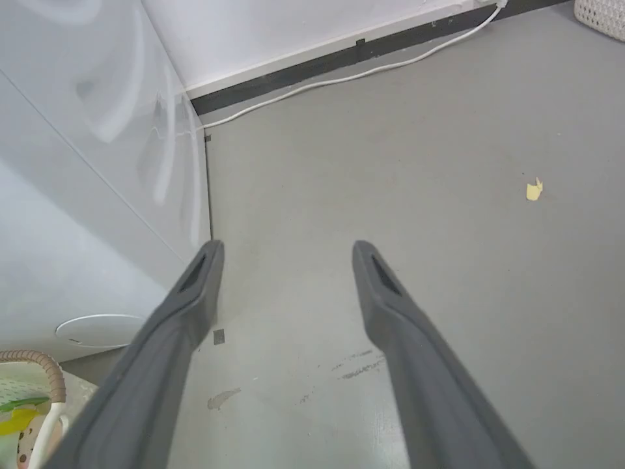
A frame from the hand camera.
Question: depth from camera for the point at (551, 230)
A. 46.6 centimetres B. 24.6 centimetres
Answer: A.

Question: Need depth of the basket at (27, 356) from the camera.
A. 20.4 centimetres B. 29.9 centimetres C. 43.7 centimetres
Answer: B.

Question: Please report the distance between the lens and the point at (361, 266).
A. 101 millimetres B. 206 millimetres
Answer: A.

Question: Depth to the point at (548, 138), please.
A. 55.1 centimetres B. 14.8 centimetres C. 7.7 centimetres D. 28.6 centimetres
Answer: A.

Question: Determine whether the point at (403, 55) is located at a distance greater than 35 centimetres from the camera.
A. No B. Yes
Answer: B.

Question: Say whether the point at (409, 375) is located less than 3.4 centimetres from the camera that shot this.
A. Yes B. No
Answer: B.

